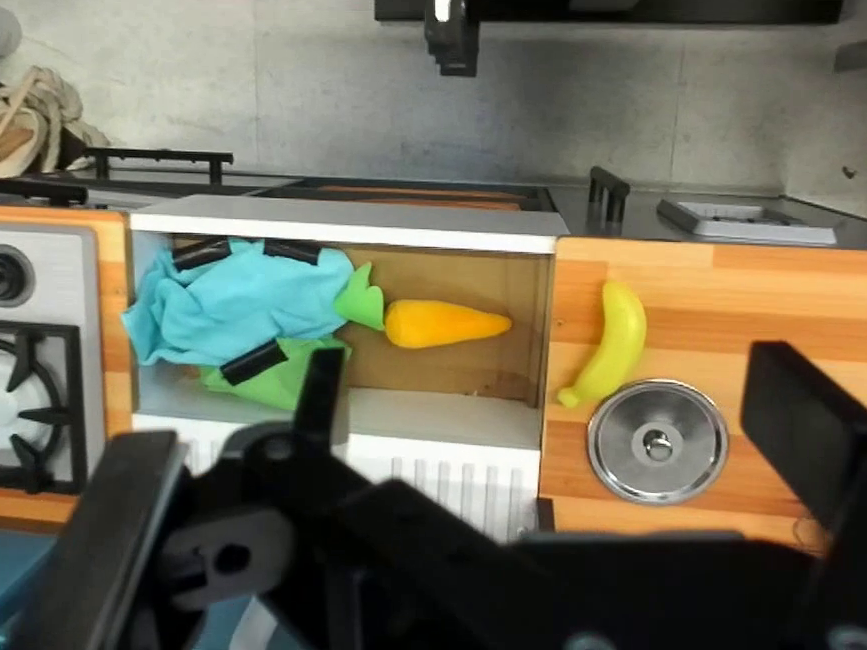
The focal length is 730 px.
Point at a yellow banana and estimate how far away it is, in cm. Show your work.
Position in the image: (613, 346)
Opposite edges: (587, 405), (634, 293)
Size in the image = √((634 - 587)² + (405 - 293)²) = 121 px
True size ≈ 8.9 cm
Distance = focal length × true size / size in the image = 730 × 8.9 / 121 = 53.7 cm
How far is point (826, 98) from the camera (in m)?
1.035
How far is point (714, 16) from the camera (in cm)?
100.0
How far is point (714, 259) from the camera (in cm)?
51.6
